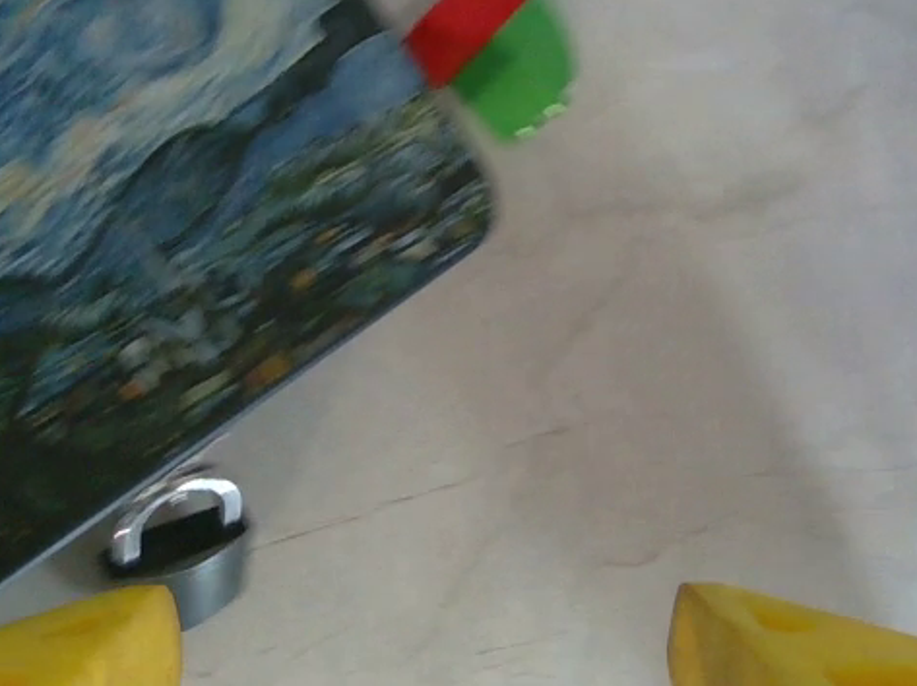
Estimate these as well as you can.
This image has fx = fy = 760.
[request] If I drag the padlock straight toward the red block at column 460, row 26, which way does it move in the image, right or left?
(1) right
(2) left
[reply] (1)
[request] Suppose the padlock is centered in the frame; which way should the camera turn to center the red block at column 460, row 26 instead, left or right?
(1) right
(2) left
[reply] (1)
